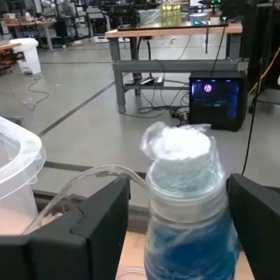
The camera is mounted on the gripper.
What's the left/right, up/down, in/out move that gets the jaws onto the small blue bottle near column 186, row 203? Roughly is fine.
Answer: 3 mm right, then 1 mm down, then 13 mm back
